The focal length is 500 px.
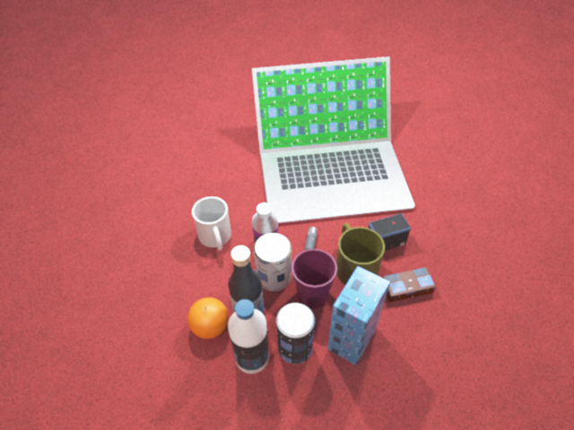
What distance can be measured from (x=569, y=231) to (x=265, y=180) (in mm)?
709

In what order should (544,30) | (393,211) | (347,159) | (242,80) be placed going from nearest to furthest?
(393,211) → (347,159) → (242,80) → (544,30)

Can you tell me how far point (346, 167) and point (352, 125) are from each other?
0.391 feet

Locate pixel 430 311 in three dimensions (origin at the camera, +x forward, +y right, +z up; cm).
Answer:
(100.3, 29.0, -19.5)

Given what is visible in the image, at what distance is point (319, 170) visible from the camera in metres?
1.24

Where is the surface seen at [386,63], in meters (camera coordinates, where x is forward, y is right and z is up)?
(1.240, 0.247, 0.379)

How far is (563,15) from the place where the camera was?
1704 millimetres

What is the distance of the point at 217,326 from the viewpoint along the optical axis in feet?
3.05

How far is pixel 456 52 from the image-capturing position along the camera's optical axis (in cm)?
157.2

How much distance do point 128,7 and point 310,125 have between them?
94.4cm

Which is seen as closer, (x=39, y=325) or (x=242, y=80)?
(x=39, y=325)

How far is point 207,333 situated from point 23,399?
1.141ft

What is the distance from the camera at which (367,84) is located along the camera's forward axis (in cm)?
125.1

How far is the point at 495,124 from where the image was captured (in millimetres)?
1355

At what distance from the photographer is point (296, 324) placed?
33.63 inches

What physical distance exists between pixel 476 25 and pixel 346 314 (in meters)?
1.29

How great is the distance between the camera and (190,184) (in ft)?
4.02

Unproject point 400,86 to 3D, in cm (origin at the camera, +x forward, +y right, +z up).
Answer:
(146.5, 33.4, 37.9)

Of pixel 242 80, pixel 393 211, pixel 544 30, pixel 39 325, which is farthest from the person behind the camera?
pixel 544 30

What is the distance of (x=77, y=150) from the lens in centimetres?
130.5

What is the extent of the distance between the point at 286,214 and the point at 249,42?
2.429ft

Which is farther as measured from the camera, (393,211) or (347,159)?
(347,159)

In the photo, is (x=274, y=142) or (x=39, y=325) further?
(x=274, y=142)
